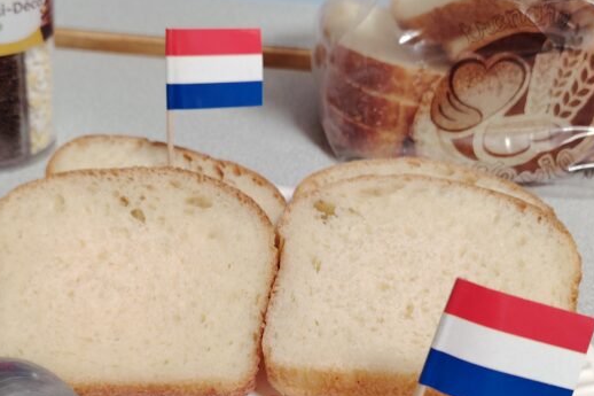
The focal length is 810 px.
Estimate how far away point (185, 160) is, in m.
0.27
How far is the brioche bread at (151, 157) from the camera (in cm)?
27.6
